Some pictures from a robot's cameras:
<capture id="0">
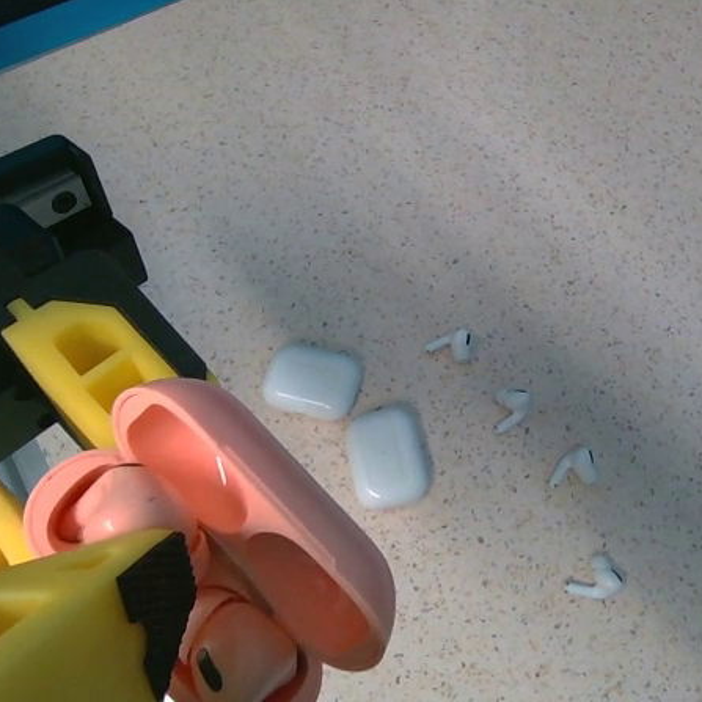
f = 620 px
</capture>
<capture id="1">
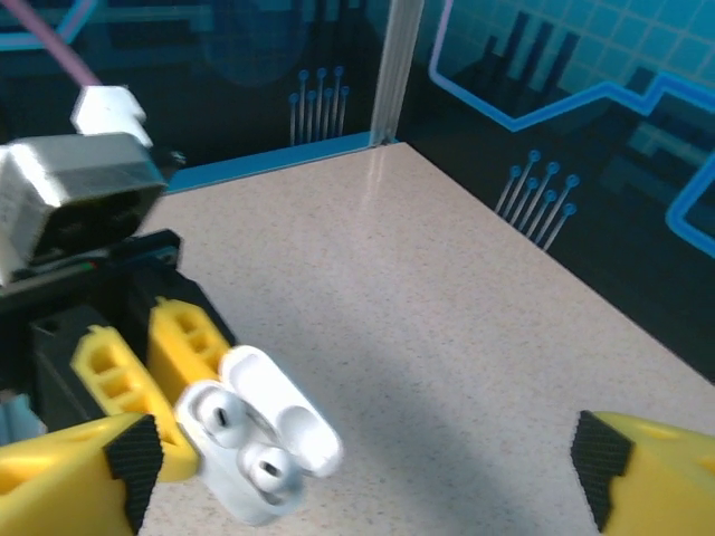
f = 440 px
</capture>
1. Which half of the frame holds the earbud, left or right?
Left.
